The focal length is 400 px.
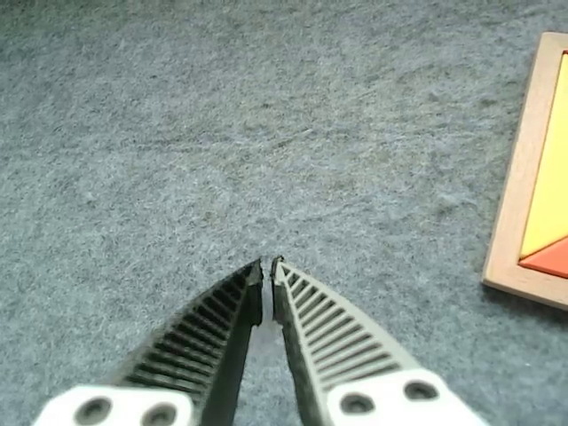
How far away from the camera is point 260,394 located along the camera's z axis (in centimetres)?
16.1

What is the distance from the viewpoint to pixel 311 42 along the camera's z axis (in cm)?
22.3

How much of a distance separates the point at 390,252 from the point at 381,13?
5.30 inches

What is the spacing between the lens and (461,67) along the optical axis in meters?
0.19

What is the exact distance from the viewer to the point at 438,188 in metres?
0.17

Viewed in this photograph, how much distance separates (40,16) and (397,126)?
0.28m

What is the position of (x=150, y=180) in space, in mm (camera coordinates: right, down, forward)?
(-72, -17, 215)

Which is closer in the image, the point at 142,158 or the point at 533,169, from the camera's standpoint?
the point at 533,169

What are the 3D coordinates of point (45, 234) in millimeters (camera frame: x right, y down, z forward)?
(-130, 12, 220)

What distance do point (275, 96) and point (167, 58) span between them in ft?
0.27

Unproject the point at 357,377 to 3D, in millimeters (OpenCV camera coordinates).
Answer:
(15, 33, 81)

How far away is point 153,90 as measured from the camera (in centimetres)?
24.0

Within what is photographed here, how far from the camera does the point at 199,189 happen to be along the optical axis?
20.6cm

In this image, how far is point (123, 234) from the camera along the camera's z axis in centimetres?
20.7

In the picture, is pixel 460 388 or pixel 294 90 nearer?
pixel 460 388

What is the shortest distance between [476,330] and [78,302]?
181mm

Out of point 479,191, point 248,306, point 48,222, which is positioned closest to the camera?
point 248,306

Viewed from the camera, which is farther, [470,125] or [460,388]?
[470,125]

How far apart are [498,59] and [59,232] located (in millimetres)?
240

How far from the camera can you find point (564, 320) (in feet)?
0.48

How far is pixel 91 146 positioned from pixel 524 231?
22.4 centimetres

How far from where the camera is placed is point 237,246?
0.617ft

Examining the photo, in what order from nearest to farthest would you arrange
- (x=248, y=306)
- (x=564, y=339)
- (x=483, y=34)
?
(x=248, y=306) < (x=564, y=339) < (x=483, y=34)
